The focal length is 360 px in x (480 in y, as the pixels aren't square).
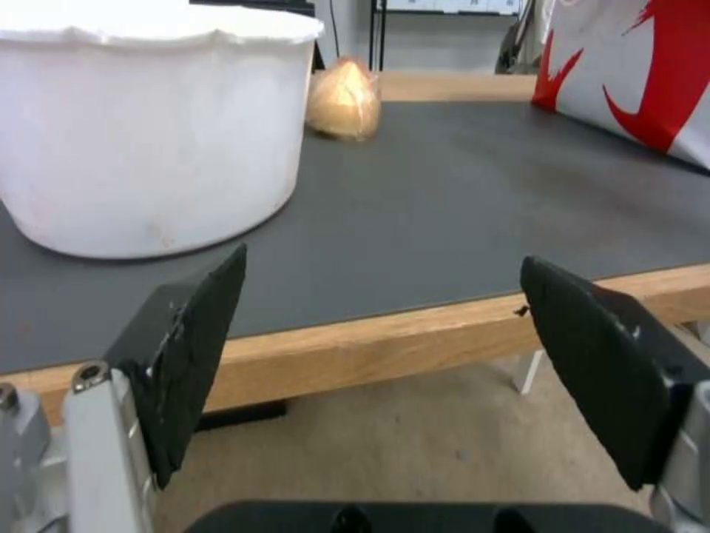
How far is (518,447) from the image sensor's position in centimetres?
111.4

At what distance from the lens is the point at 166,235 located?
0.205 meters

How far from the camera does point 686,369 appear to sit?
0.076 meters

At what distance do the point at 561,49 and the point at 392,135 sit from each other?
0.936 ft

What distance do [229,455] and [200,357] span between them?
1.067 m

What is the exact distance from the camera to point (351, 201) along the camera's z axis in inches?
11.25

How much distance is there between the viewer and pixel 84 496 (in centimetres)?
6.0

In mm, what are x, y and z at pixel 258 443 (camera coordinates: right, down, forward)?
(-286, 394, 1068)

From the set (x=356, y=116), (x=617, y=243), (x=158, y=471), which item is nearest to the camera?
(x=158, y=471)

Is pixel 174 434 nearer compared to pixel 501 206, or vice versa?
pixel 174 434

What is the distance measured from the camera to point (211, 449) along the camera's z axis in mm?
1041

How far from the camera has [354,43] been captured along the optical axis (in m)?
2.767

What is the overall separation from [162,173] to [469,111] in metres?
0.444

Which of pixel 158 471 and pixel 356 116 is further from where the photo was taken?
pixel 356 116

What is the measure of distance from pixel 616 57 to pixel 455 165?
0.800 feet

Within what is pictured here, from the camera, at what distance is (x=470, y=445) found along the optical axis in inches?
43.77

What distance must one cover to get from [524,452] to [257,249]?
1.137 meters

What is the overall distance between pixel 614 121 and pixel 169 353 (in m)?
0.539

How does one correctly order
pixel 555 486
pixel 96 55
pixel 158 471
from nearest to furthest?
pixel 158 471, pixel 96 55, pixel 555 486

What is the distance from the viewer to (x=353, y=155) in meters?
0.362

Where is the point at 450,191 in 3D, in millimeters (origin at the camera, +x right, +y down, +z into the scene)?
(82, -49, 309)

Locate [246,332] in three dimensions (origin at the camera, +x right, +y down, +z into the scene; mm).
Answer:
(-52, 23, 172)

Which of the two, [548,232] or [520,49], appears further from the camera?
[520,49]
